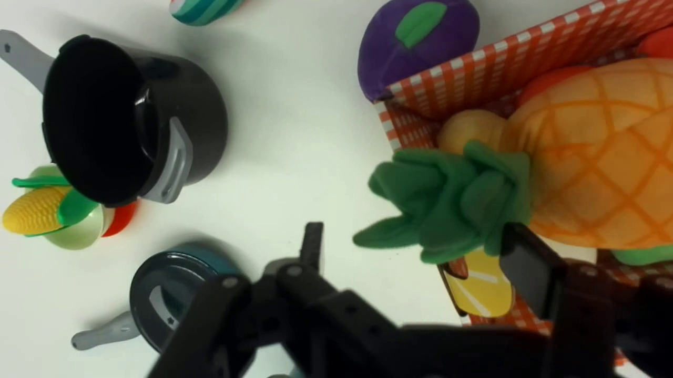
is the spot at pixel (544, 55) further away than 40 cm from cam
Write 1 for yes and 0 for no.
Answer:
0
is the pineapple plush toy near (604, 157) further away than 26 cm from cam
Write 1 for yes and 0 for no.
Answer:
0
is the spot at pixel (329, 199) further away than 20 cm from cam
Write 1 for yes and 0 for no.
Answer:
1
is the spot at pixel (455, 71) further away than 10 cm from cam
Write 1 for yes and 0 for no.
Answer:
1
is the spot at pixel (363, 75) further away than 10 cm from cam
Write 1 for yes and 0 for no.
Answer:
1
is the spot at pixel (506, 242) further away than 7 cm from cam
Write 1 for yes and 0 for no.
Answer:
1
